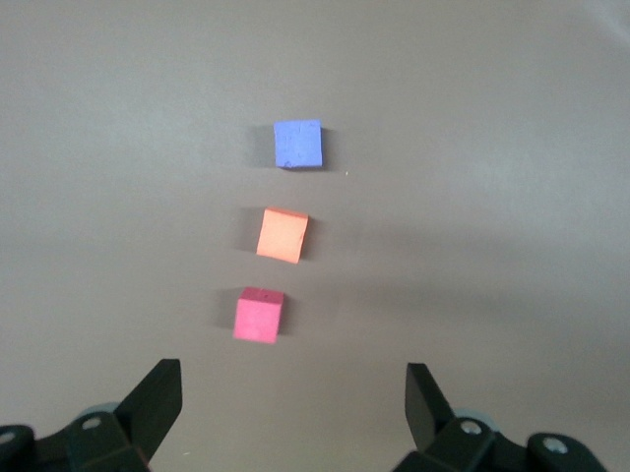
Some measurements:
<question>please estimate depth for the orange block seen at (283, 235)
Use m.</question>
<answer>0.528 metres</answer>
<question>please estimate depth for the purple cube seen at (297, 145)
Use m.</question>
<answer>0.505 metres</answer>
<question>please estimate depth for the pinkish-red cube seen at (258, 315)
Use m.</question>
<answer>0.540 metres</answer>
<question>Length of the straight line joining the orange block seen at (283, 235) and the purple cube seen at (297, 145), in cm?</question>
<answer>12.4 centimetres</answer>
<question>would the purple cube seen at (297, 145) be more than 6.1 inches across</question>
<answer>No</answer>
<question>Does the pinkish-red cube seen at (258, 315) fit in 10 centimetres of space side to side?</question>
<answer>Yes</answer>
